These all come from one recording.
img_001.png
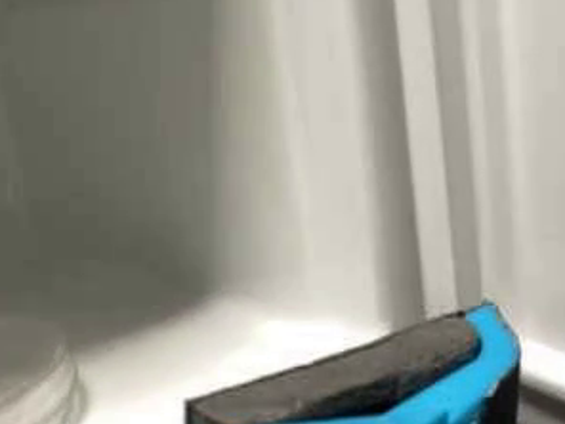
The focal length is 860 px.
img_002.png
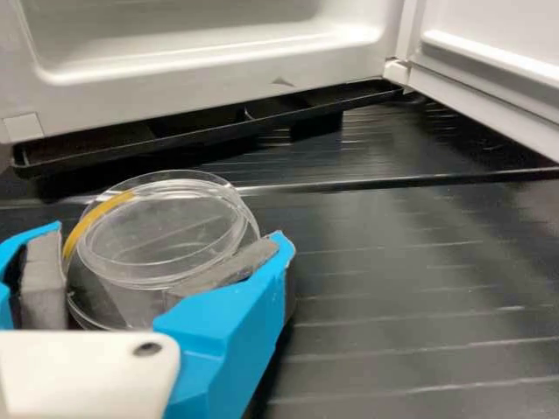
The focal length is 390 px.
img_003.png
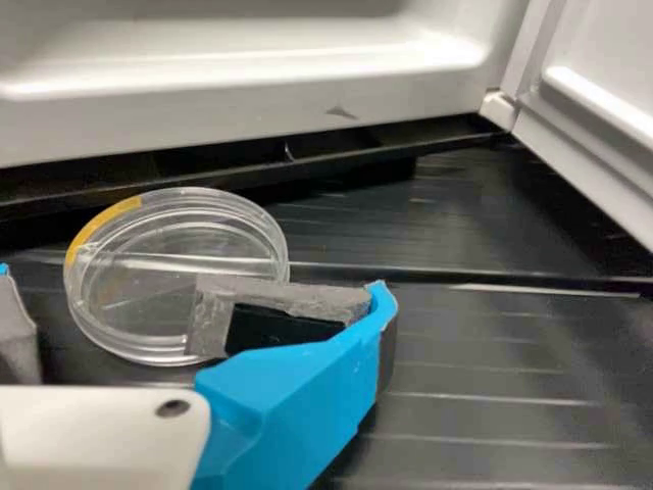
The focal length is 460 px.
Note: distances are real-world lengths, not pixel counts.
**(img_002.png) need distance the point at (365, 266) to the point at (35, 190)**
That's roughly 24.3 centimetres.

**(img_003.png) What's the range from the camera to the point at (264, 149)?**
Looks like 27.6 centimetres.

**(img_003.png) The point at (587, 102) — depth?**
Depth: 23.1 centimetres.

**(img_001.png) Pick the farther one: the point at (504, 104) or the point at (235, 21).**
It's the point at (235, 21).

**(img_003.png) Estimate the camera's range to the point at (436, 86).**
29.5 centimetres from the camera.

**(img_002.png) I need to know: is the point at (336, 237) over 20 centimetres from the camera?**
Yes

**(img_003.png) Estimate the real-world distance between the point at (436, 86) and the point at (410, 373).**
Roughly 18.7 centimetres.

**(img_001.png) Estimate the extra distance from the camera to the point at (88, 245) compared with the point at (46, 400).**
It's 14.9 centimetres farther away.

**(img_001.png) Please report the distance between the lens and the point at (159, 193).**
I'd say 38.4 centimetres.

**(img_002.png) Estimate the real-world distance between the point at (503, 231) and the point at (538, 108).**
Straight line: 7.4 centimetres.

